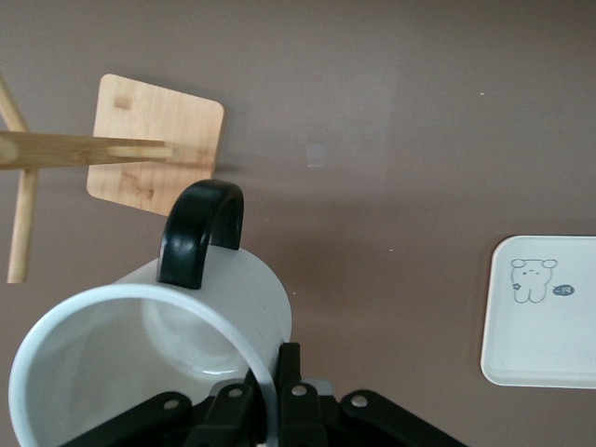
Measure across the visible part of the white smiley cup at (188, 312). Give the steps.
True size ≈ 10.0 cm
Edges: (46, 314), (290, 312)
Size in the image = √((290 − 46)² + (314 − 312)²) = 244 px
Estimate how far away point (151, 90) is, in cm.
44.4
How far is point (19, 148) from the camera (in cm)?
23.5
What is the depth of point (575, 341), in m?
0.494
